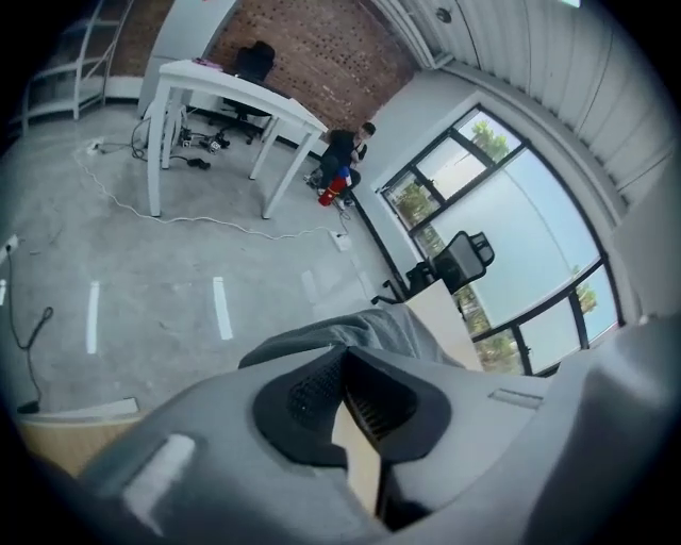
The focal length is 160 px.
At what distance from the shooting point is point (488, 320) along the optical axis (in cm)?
150.0

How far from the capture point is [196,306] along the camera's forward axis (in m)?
0.575

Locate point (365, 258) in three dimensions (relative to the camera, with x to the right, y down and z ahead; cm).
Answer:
(25.9, -11.6, 178.5)

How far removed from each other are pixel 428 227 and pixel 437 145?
125.5 centimetres

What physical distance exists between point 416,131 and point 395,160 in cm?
53.0

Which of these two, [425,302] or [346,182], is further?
[346,182]

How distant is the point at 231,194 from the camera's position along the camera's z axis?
992 mm

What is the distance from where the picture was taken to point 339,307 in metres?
1.159

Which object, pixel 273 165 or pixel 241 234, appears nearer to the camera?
pixel 241 234

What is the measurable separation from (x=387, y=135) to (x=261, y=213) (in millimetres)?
2259

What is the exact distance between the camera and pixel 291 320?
0.859 meters

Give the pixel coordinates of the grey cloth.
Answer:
(362,332)

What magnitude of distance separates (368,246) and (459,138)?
6.646ft

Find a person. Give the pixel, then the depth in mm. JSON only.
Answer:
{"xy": [345, 153], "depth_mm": 1674}

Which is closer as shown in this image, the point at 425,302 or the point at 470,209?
the point at 425,302

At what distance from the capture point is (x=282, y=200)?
133.7 cm

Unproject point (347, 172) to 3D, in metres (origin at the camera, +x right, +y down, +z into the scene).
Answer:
(0.051, -0.983, 1.505)

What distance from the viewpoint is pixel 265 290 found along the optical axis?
2.788 feet

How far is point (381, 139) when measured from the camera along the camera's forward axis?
2.064 metres
